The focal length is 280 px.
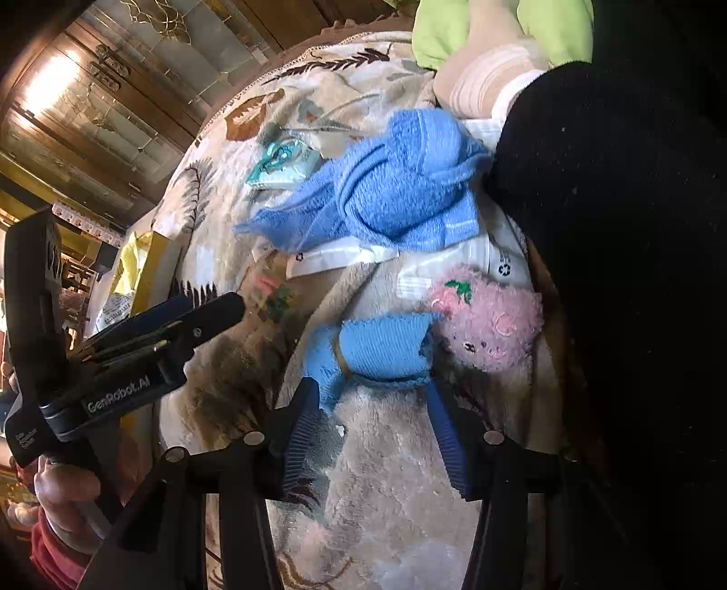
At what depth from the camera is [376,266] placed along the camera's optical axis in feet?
0.563

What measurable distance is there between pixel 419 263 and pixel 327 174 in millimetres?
97

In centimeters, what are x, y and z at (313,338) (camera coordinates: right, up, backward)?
(-3.2, -1.5, -15.4)

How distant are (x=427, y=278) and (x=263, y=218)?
146 millimetres

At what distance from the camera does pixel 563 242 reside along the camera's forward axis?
3.89 inches

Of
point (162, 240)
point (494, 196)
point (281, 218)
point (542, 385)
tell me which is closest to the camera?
point (542, 385)

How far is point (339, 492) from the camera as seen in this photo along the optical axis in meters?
0.139

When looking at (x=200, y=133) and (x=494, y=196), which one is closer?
(x=494, y=196)

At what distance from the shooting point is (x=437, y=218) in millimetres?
125

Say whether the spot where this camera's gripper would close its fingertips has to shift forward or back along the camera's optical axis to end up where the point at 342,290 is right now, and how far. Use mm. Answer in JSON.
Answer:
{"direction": "forward", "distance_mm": 42}

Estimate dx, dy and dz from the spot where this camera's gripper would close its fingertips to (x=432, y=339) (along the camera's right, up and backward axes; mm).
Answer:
(29, 23, -3)

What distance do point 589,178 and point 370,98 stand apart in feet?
0.701

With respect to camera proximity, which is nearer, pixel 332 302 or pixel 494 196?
pixel 494 196

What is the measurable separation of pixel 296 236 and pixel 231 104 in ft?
1.394

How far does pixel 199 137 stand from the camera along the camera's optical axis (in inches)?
14.31

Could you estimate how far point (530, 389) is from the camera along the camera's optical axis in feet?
0.391

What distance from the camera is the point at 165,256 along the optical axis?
246 mm

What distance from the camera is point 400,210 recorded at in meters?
0.123

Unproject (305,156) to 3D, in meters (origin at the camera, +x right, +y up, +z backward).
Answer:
(-0.054, 0.127, -0.199)

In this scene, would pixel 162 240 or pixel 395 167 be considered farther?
pixel 162 240

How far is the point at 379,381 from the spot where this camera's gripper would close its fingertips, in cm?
0.4

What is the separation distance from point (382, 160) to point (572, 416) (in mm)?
159

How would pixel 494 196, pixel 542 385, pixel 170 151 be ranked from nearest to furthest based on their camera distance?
pixel 542 385 < pixel 494 196 < pixel 170 151

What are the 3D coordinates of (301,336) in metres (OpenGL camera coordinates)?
(-0.044, -0.016, -0.171)

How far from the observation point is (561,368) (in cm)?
11.7

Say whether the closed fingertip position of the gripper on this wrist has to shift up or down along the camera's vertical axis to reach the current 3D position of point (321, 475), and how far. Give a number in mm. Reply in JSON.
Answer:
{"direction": "down", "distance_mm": 67}

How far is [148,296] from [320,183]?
21.9cm
